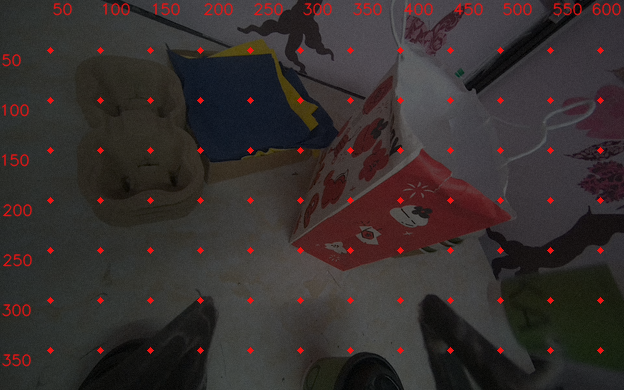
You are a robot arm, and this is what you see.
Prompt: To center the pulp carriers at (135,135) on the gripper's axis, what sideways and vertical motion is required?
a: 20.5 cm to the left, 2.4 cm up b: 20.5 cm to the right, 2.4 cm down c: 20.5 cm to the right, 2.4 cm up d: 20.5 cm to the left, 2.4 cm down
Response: a: 20.5 cm to the left, 2.4 cm up

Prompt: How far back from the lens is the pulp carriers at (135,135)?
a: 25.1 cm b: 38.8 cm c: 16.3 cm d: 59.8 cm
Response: a: 25.1 cm

